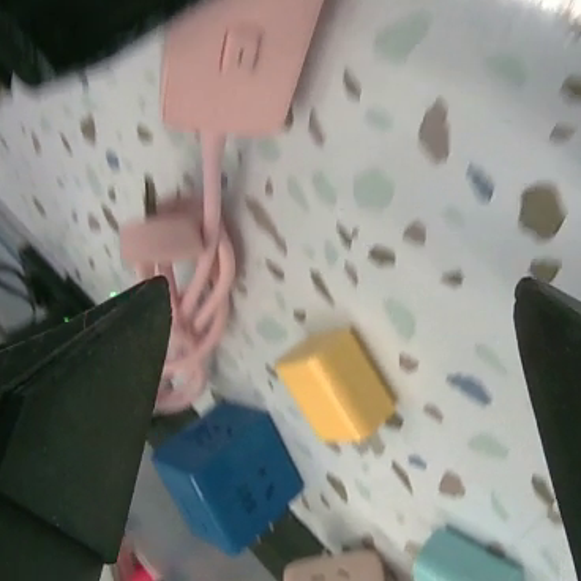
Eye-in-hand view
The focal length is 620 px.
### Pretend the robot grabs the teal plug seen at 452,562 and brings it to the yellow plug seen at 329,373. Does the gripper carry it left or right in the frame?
Left

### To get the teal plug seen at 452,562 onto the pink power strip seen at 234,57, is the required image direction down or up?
Up

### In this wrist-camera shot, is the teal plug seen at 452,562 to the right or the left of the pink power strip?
Right

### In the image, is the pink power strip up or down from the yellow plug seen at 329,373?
Up

